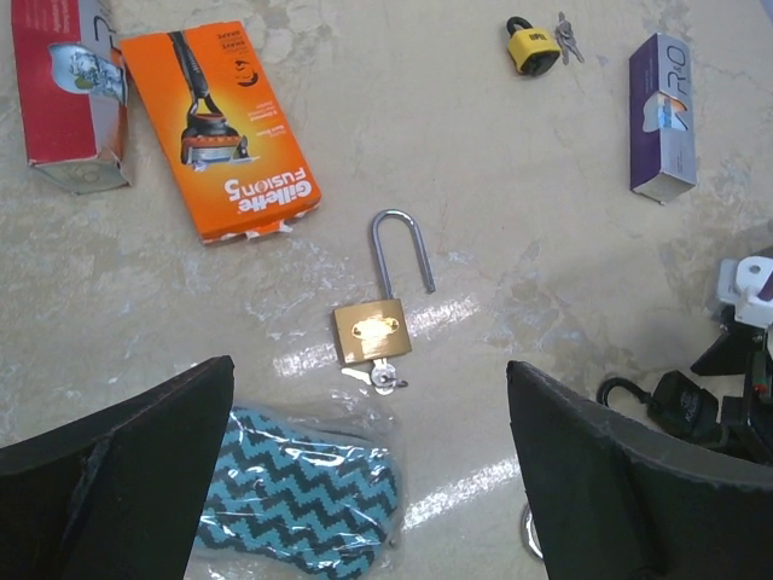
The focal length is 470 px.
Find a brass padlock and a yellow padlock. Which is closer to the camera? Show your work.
Brass padlock: pixel (375, 335), depth ≈ 37.3 cm
Yellow padlock: pixel (533, 47), depth ≈ 48.1 cm
Depths: 37.3 < 48.1
Closer to the camera: brass padlock
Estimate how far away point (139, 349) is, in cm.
33.6
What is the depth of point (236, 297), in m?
0.364
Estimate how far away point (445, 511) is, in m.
0.366
